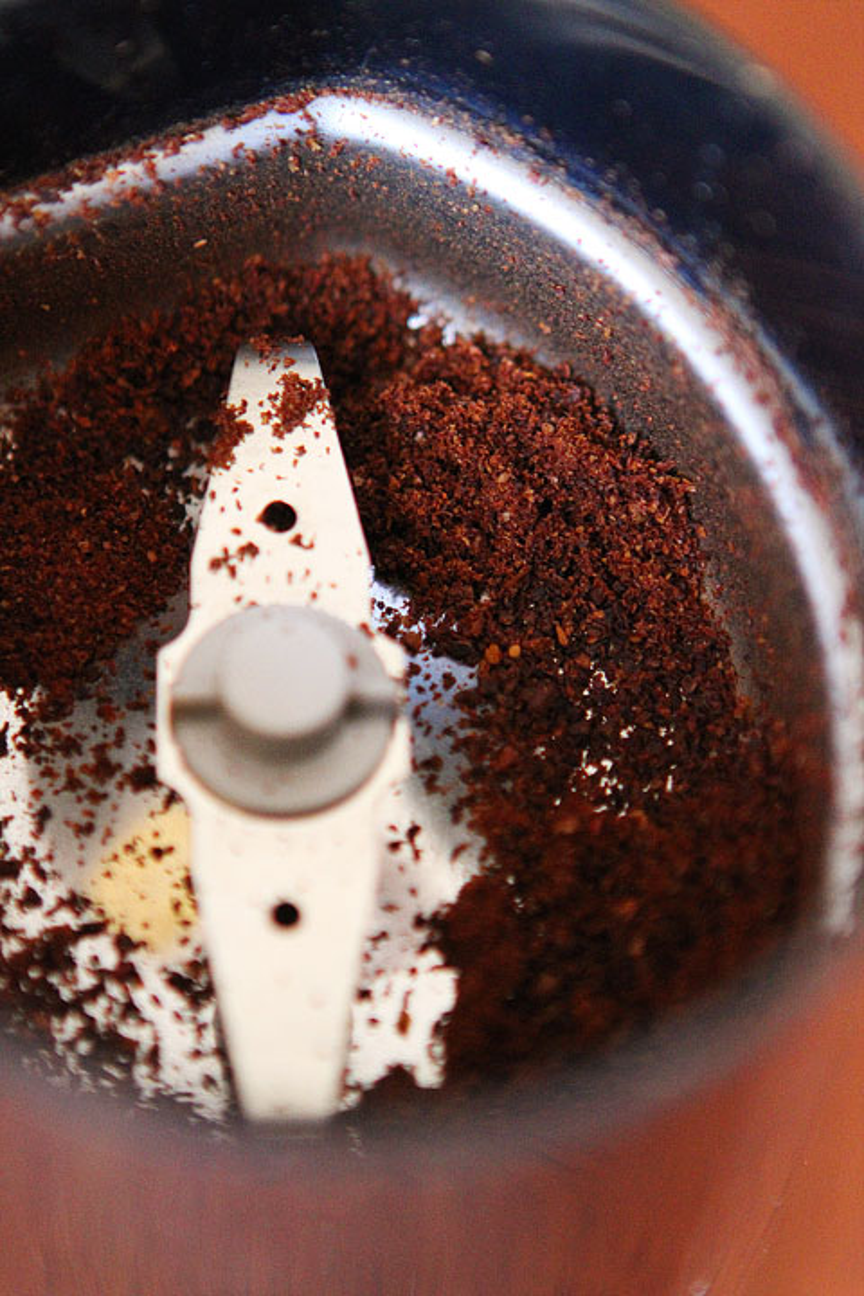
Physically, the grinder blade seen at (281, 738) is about 5.7 cm in length.
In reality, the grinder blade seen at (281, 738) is 1.8 cm wide.
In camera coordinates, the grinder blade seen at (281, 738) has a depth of 11.6 cm.
